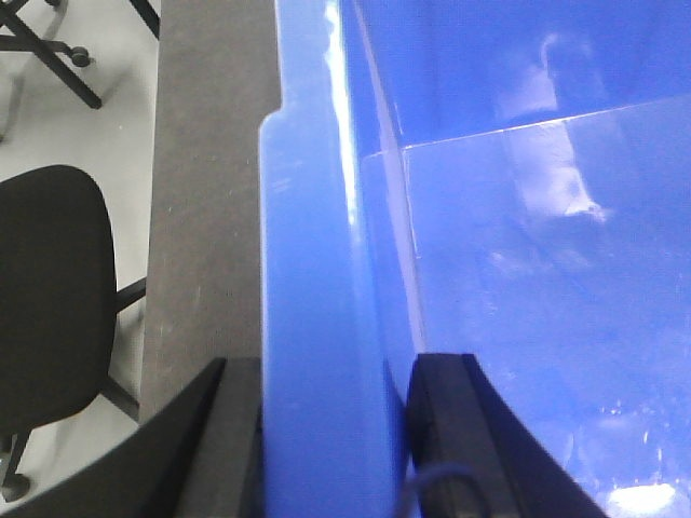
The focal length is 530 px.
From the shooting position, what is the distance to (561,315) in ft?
0.875

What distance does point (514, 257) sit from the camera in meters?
0.282

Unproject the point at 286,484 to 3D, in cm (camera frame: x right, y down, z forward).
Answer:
(-0.7, 3.7, 8.0)

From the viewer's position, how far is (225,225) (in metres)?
0.499

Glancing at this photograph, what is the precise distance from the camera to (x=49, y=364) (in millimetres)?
896

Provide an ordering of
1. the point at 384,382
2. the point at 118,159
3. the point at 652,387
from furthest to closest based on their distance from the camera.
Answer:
the point at 118,159 > the point at 652,387 > the point at 384,382

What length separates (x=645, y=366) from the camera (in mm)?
254

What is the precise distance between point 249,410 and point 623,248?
24.7 cm

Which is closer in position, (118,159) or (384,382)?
(384,382)

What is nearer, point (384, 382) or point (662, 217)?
point (384, 382)

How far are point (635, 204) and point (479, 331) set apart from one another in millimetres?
106

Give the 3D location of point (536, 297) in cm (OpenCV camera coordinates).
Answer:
(10.4, 3.1, 27.2)

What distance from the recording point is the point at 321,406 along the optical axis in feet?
0.272

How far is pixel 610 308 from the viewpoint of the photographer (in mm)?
264

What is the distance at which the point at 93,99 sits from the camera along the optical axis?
178.2 cm

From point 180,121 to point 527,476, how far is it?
555 mm

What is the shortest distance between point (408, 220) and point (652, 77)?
0.487 ft

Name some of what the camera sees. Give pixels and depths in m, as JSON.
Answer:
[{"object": "black office chair", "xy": [49, 302], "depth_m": 0.949}]
